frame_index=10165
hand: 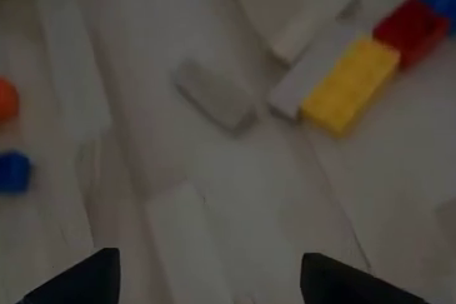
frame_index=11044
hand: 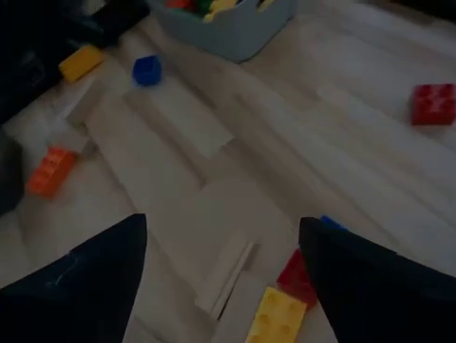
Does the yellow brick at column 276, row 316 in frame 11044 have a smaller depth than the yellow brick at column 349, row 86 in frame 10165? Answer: yep
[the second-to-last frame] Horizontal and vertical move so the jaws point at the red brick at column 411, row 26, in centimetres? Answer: right by 14.1 centimetres / up by 6.6 centimetres
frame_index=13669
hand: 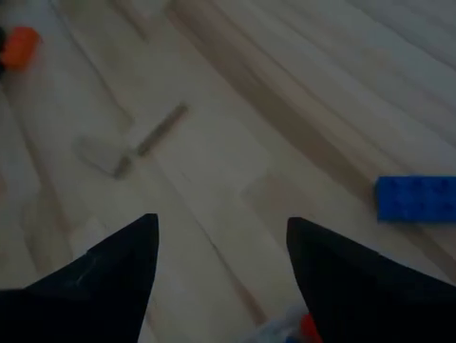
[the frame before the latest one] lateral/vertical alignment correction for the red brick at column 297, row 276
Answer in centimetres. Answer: right by 6.7 centimetres / down by 10.3 centimetres
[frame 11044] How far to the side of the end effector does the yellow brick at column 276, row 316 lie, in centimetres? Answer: right by 4.9 centimetres
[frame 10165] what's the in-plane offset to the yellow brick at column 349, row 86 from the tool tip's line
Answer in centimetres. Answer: right by 10.4 centimetres / up by 3.0 centimetres
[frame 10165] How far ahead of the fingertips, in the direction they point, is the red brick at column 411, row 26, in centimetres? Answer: around 18.6 centimetres
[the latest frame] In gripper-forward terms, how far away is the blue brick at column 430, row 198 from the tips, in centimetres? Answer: around 10.4 centimetres
